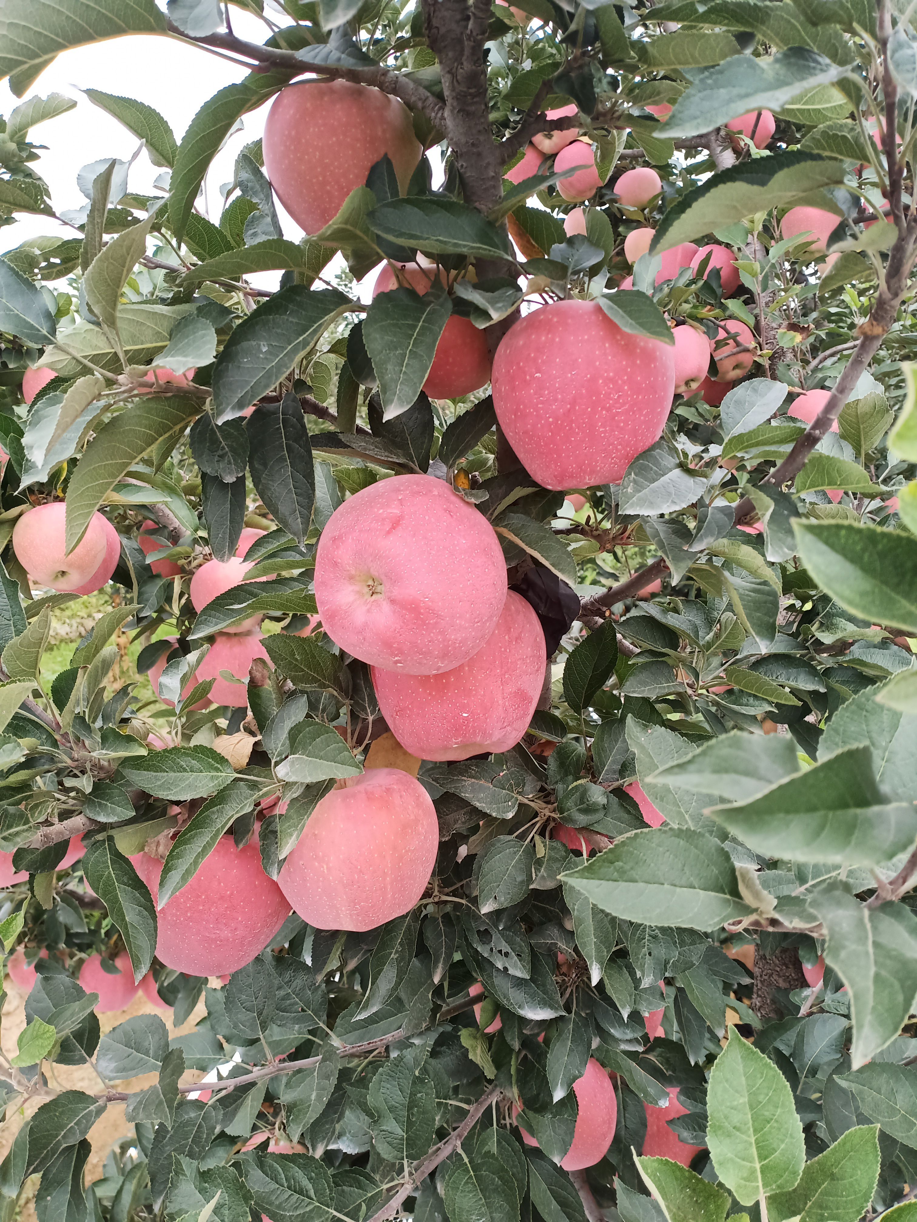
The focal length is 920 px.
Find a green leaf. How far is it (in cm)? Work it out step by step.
Pixel: (746, 192)
Edges: (656, 231), (831, 158)
Apparent size = √((831 − 656)² + (231 − 158)²) = 190 px
Real size ≈ 8.5 cm
Depth = focal length × real size ÷ apparent size = 920 × 8.5 ÷ 190 = 41.2 cm
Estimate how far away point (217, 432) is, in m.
0.555
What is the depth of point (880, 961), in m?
0.323
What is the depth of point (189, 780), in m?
0.573
